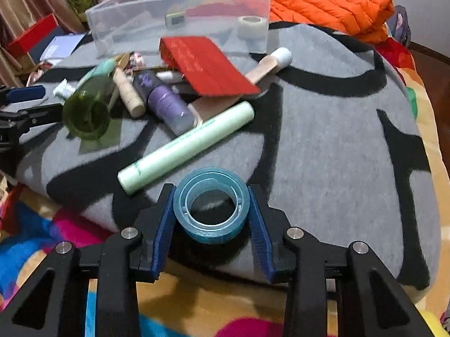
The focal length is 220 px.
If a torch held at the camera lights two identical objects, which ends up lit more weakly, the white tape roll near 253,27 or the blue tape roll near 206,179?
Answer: the white tape roll
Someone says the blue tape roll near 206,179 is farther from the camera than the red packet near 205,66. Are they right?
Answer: no
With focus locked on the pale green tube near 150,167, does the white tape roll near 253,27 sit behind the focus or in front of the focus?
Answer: behind the focus
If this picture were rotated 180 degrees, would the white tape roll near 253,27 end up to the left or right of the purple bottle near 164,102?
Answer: left
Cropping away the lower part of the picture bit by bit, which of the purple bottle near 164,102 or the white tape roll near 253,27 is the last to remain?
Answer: the white tape roll
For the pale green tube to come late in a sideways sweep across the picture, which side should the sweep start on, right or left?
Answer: right
